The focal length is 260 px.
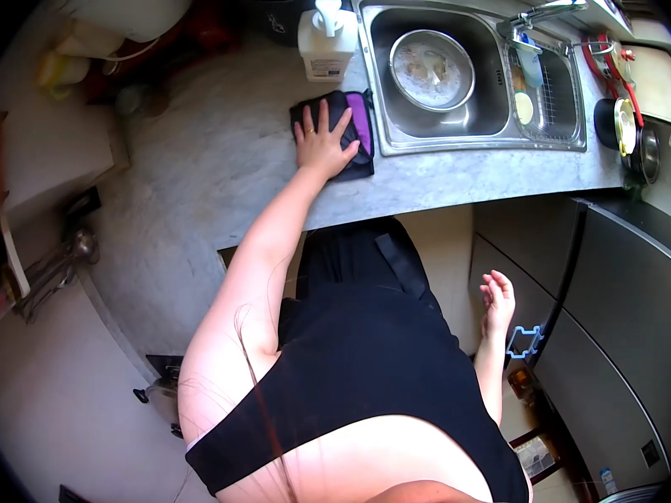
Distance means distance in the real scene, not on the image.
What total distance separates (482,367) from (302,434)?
15.55 inches

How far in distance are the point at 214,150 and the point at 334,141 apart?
27.8 cm

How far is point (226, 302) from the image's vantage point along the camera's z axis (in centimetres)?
26.2

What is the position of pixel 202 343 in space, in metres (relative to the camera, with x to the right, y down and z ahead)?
(-0.125, 0.085, 0.206)

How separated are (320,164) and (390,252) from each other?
0.730 feet

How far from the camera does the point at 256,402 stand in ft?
0.518

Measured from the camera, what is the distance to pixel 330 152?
489 millimetres

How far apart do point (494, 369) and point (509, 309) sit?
0.119m

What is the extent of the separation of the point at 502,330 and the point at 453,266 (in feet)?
5.908

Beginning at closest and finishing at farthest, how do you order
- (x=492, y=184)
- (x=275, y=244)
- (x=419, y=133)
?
(x=275, y=244) < (x=492, y=184) < (x=419, y=133)

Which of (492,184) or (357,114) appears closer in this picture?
(357,114)

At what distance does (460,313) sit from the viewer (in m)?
1.690

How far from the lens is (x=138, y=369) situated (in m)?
0.828

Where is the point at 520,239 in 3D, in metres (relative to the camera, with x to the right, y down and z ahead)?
(1.163, -0.087, 1.312)

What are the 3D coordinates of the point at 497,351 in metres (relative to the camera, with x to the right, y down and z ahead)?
(0.307, 0.189, 0.388)

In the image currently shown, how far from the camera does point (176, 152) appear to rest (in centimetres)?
50.2

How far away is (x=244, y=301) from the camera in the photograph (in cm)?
26.4

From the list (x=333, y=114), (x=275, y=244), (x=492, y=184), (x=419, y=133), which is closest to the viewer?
(x=275, y=244)

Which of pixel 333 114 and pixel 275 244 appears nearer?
pixel 275 244

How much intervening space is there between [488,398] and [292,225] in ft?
1.569

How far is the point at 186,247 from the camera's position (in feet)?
2.001

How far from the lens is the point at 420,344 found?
0.275m
